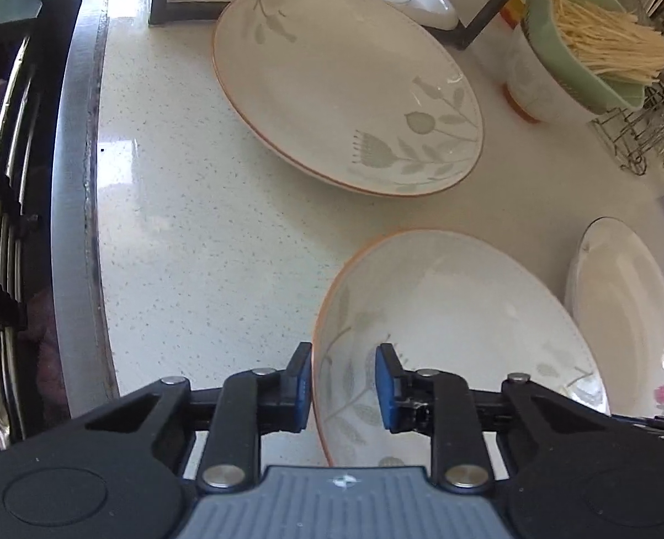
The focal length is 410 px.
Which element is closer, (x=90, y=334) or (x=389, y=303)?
(x=90, y=334)

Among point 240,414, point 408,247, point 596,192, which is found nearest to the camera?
point 240,414

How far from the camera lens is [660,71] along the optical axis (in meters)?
0.264

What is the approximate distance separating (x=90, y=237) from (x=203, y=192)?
0.207 ft

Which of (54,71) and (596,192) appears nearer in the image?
(54,71)

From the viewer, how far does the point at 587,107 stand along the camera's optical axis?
28.8 centimetres

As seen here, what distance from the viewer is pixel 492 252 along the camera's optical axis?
21.7 cm

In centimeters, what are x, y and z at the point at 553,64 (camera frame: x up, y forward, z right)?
(16.5, 27.0, 17.9)

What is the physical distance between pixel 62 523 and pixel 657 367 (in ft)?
1.416

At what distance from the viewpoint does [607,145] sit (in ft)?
1.394

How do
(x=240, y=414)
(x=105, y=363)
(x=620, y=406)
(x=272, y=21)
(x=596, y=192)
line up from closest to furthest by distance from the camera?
(x=240, y=414), (x=105, y=363), (x=272, y=21), (x=620, y=406), (x=596, y=192)

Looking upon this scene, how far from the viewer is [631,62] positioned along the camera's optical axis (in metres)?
0.261

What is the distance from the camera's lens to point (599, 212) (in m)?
0.353

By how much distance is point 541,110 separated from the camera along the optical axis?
316mm

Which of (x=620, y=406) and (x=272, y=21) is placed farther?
(x=620, y=406)

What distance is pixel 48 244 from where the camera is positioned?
0.551 ft

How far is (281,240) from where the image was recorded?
21.1 centimetres

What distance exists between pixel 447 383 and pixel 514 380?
0.064ft

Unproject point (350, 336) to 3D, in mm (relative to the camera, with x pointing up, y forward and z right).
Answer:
(-30, 183, 8)

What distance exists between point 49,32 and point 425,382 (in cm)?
30.8

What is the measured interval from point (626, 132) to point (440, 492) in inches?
24.86

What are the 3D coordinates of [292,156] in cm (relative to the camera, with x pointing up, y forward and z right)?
(5.5, 19.6, -2.0)

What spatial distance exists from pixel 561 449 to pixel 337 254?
6.67 inches
